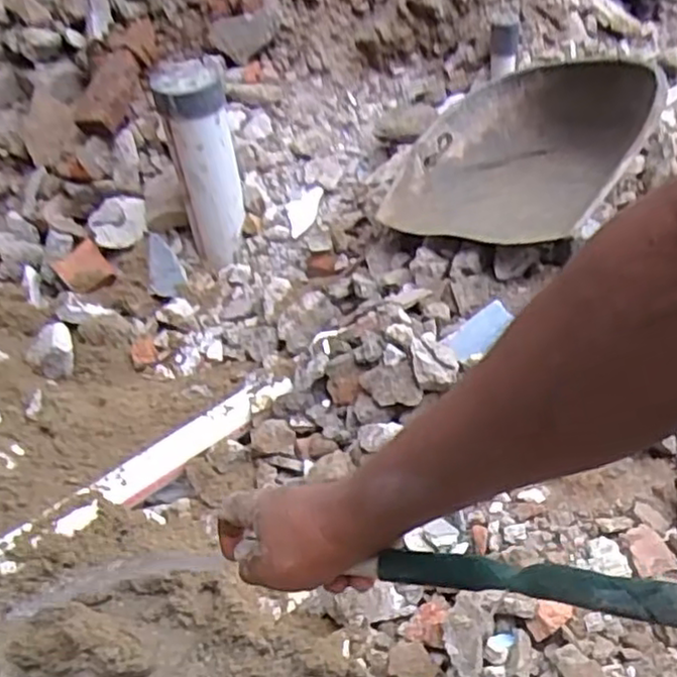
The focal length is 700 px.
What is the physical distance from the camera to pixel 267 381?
43.53 inches

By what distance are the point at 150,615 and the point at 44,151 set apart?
4.070 ft

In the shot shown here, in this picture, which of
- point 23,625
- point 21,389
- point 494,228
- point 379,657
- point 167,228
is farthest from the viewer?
point 167,228

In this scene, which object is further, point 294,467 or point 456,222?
point 456,222

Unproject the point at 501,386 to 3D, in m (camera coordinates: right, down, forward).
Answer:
(0.073, 0.022, 0.308)

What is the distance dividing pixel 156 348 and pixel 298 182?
1.468ft

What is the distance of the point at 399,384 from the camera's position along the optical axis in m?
0.960

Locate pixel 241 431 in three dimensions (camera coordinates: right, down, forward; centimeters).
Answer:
(-14.7, 14.7, 107.9)

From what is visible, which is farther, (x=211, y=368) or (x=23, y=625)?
(x=211, y=368)

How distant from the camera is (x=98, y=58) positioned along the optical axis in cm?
169.6

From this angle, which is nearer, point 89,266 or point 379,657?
point 379,657

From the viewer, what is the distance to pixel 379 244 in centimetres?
125.4

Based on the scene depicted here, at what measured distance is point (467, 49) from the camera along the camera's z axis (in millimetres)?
1566

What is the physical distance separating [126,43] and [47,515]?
3.734ft

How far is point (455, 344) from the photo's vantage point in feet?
3.186

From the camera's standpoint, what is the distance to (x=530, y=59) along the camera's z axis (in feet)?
5.058

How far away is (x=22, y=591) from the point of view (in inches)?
36.14

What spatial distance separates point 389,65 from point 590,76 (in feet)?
1.696

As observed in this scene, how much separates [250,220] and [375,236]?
294mm

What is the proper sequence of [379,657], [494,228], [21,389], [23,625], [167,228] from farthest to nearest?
[167,228]
[21,389]
[494,228]
[23,625]
[379,657]

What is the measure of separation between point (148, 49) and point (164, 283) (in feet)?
1.878

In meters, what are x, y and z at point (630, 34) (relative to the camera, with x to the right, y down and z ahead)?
(0.648, -0.659, 1.629)

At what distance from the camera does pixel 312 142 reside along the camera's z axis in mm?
1531
